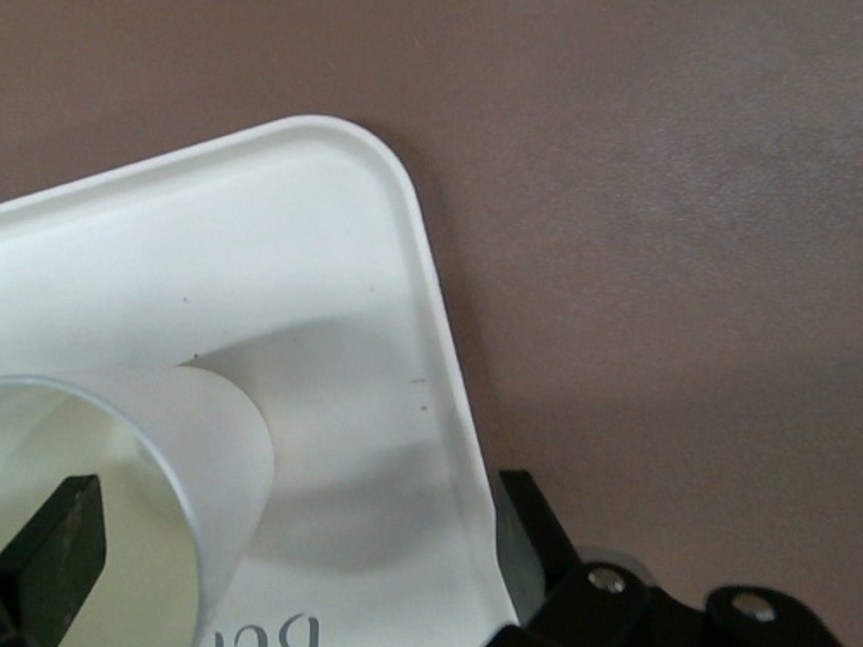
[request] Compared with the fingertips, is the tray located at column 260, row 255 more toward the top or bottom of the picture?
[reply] Top
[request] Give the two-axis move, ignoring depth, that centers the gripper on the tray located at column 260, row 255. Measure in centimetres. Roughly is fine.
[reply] Left: 1 cm, up: 5 cm
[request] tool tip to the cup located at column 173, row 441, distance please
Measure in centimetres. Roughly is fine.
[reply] Roughly 4 cm
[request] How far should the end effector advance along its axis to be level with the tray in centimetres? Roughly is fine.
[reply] Roughly 5 cm
